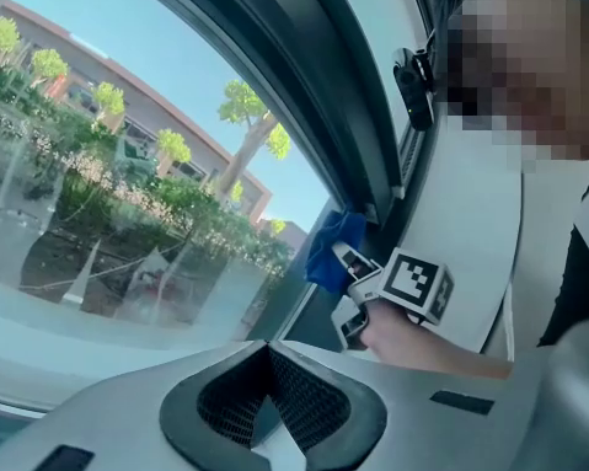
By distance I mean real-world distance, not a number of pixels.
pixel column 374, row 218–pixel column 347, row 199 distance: 0.08 m
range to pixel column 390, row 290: 0.21 m
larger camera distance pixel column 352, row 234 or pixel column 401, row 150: Pixel column 401, row 150
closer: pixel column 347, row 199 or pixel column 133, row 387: Pixel column 133, row 387
